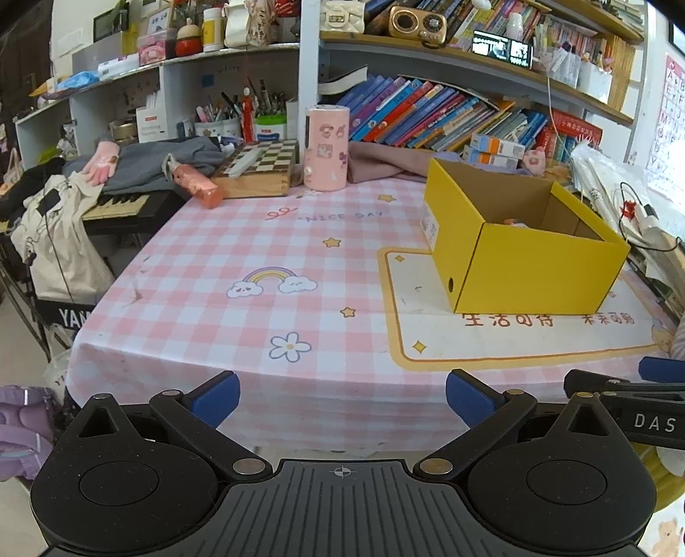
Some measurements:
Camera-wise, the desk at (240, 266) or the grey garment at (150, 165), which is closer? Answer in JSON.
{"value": "desk"}

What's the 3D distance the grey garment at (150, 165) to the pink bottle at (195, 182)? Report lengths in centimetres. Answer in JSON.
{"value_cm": 17.3}

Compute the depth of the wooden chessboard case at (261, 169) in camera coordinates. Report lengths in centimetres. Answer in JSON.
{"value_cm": 53.5}

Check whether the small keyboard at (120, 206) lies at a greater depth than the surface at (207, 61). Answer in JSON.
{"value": false}

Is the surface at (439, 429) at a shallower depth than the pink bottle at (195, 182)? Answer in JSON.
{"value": true}

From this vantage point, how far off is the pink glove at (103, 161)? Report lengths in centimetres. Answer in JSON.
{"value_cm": 55.2}

